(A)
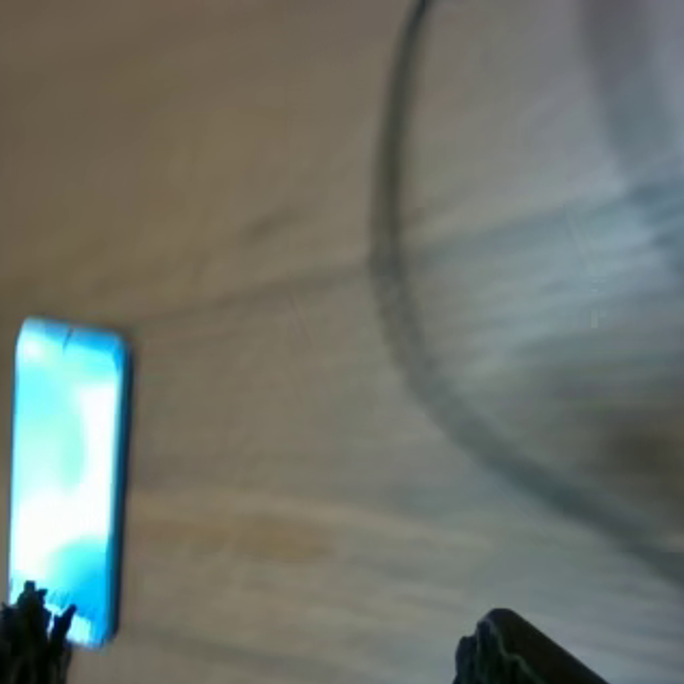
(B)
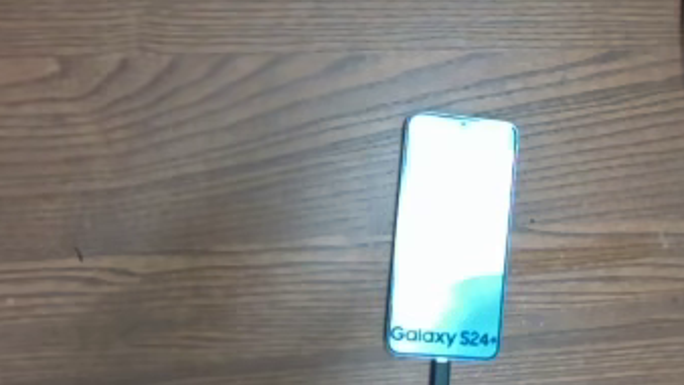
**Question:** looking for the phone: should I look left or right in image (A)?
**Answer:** Left

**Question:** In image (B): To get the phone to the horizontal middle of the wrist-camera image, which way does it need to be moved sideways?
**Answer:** Left

